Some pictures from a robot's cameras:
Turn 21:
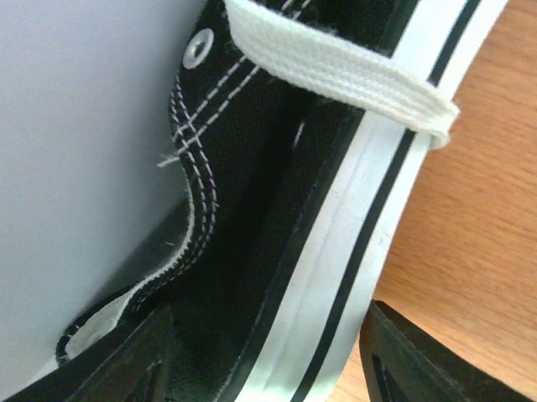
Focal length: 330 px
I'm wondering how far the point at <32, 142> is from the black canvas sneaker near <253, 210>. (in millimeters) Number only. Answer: 45
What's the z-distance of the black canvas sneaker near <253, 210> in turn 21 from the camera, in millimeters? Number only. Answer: 74
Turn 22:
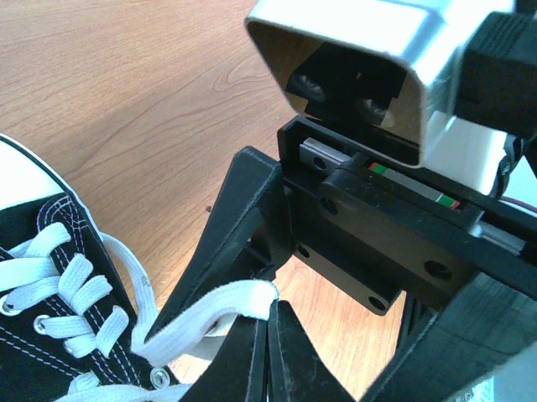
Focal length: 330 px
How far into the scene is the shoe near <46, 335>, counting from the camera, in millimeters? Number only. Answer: 143
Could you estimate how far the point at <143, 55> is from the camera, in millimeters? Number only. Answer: 298
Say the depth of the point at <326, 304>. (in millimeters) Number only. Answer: 301
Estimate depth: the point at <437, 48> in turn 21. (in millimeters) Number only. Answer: 69
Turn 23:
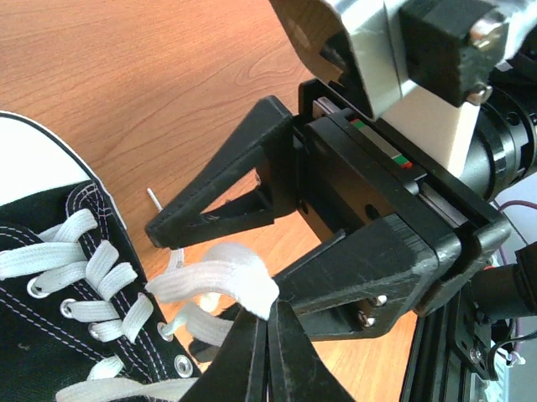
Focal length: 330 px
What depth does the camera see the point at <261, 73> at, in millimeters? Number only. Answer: 368
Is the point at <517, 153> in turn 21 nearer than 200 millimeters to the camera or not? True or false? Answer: true
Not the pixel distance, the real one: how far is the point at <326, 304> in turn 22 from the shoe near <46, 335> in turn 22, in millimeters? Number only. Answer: 223
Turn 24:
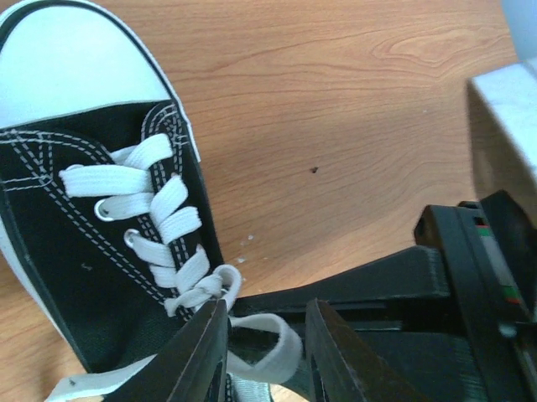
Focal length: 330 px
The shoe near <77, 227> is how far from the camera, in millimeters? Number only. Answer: 126
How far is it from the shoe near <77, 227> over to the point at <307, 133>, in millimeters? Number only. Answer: 165
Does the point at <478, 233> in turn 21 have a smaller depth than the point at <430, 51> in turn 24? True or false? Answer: true
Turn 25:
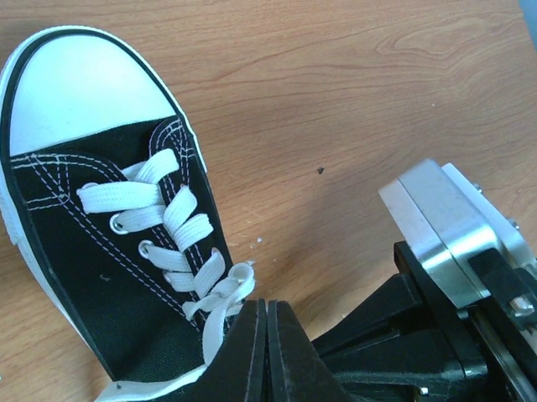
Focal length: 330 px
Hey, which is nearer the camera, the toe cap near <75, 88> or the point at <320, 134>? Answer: toe cap near <75, 88>
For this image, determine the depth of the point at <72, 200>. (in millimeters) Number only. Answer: 133
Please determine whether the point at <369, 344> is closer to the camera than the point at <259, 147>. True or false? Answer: true
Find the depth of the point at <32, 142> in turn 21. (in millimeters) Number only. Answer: 61
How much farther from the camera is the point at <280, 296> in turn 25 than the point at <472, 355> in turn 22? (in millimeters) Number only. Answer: 137
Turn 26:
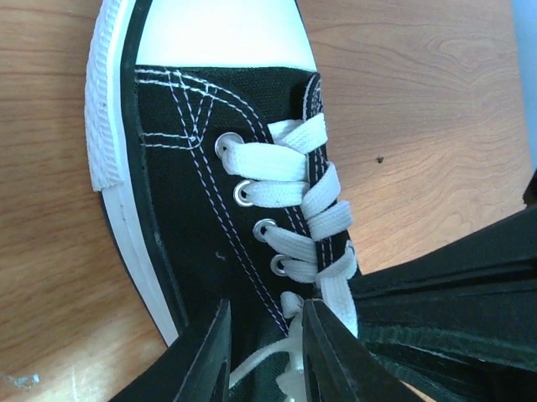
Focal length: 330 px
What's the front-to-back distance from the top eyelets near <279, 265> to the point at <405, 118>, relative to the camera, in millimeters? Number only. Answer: 132
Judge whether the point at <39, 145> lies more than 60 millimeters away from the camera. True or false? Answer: true
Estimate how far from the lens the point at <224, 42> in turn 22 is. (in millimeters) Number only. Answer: 381
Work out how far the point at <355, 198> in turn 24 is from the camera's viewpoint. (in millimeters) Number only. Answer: 254
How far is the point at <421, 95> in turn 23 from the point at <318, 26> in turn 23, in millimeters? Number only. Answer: 40
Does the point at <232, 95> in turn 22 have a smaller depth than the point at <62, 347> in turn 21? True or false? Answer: false
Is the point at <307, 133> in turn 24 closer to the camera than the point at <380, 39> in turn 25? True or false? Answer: true
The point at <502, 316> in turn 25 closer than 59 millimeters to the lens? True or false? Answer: false
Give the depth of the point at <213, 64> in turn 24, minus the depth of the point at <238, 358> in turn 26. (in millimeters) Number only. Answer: 94
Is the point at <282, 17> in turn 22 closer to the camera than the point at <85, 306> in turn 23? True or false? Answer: true
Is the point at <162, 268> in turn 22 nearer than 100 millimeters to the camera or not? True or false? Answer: false
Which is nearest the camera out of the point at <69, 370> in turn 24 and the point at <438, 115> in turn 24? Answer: point at <69, 370> in turn 24
